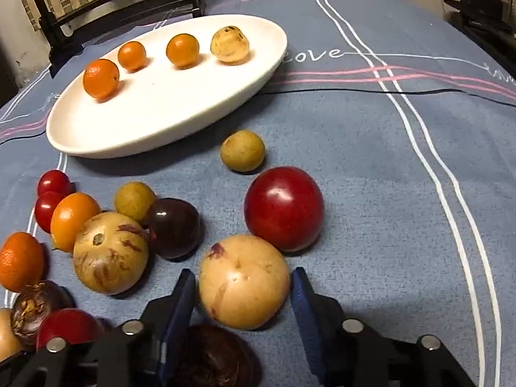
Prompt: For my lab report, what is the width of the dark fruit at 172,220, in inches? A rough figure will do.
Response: 1 in.

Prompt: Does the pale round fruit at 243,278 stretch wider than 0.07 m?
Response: No.

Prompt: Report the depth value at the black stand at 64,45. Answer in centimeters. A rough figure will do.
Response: 44 cm.

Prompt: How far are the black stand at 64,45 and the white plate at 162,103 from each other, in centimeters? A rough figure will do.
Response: 49 cm.

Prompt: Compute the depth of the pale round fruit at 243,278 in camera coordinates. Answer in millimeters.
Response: 101 mm.

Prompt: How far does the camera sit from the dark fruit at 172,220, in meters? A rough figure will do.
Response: 0.13 m.

